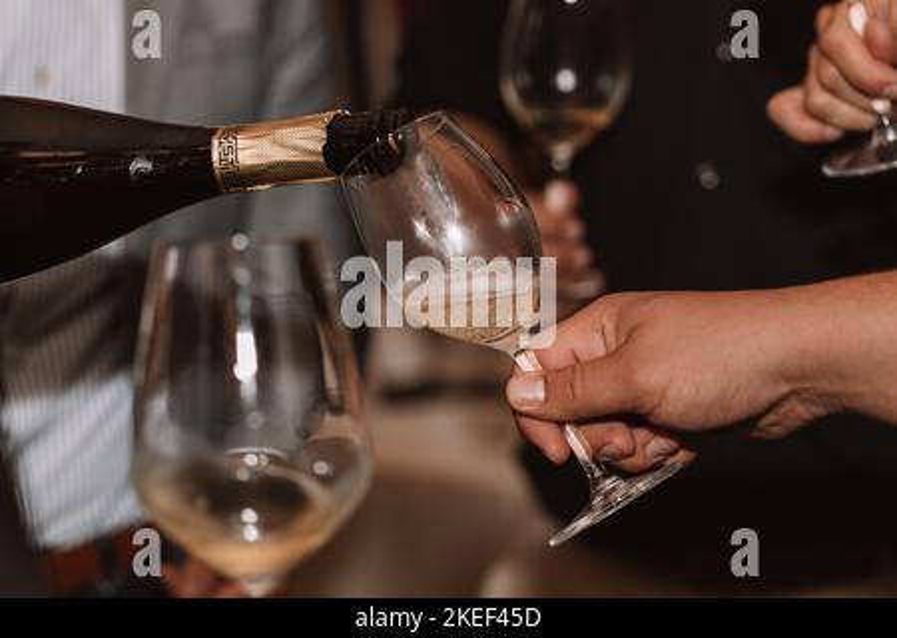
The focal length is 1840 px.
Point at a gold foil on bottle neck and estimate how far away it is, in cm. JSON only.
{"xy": [272, 154], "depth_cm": 74.6}
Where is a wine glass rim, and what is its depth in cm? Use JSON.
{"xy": [236, 242], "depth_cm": 84.3}
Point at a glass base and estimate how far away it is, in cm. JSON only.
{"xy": [614, 499], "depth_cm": 78.0}
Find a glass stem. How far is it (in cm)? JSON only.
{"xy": [569, 429], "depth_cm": 81.7}
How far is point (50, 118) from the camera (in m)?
0.829
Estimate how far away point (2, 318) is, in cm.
111.8
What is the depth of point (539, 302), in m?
0.771
